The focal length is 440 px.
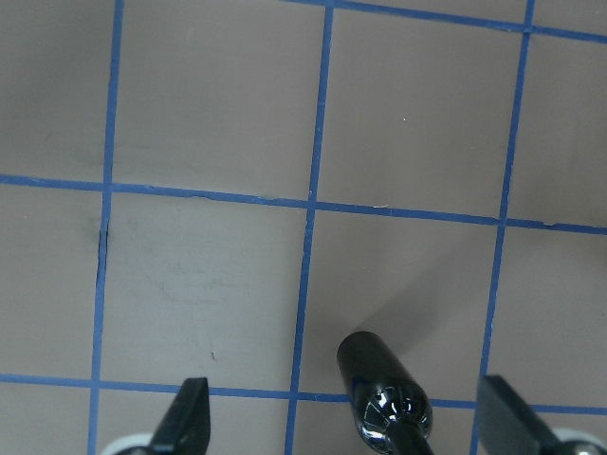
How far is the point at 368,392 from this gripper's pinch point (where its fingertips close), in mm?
267

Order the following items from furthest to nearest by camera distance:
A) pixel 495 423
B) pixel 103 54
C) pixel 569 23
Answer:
1. pixel 569 23
2. pixel 103 54
3. pixel 495 423

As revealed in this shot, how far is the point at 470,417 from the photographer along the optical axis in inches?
22.22

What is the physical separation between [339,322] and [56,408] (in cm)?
35.7

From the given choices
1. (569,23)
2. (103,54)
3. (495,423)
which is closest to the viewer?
(495,423)

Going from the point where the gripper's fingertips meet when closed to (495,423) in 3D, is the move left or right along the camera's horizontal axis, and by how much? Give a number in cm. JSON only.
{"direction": "right", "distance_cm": 4.5}

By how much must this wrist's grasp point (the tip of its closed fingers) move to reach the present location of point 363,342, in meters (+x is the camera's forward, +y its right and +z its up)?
(0.348, 0.053, -0.076)

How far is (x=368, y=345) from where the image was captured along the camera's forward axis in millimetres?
499

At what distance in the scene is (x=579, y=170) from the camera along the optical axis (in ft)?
1.809

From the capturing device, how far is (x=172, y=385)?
1.755 ft

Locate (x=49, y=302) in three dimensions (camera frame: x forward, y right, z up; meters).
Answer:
(0.518, -0.305, -0.090)

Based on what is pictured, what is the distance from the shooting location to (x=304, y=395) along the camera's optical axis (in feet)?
1.797

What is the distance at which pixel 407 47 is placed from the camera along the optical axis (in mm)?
526

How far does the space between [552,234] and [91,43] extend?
1.974ft

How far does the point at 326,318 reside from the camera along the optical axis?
54.3 cm

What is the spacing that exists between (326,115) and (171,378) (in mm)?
371

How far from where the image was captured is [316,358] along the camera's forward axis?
545mm

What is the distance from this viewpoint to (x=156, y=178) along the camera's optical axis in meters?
0.517

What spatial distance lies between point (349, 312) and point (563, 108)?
368 mm

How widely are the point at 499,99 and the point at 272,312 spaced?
0.382 metres

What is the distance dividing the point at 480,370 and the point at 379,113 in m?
0.349

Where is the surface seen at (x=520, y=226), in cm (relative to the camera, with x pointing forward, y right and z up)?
(55.1, 26.7, 0.1)

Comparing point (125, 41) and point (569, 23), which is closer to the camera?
point (125, 41)

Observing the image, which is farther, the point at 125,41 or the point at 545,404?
the point at 545,404

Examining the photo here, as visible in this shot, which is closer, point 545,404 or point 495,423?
point 495,423

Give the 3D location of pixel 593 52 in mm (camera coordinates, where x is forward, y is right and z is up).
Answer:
(542, 355, 217)

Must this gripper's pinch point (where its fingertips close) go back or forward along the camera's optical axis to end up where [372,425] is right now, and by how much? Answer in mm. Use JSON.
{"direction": "forward", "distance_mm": 230}
